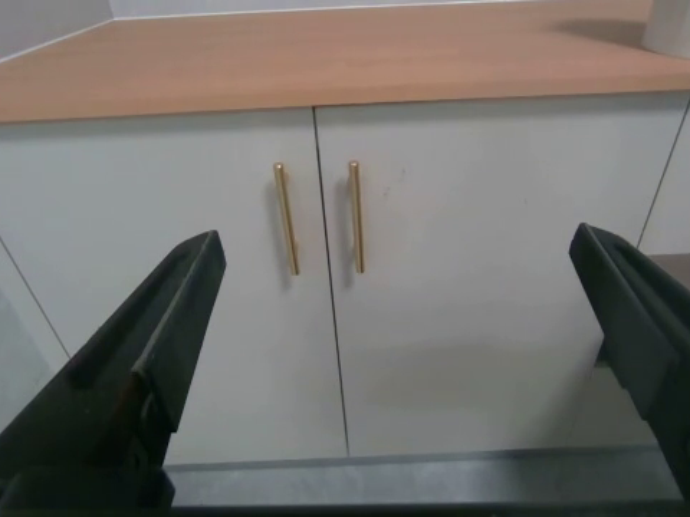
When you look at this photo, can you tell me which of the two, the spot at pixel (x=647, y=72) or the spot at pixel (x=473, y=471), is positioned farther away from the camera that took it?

The spot at pixel (x=473, y=471) is the farther one.

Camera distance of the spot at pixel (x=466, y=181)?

It's about 0.530 meters away.

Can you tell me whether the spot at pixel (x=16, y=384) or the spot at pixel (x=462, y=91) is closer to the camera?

Pretty sure it's the spot at pixel (x=462, y=91).

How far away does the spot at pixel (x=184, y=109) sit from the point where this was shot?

Depth: 0.464 meters.

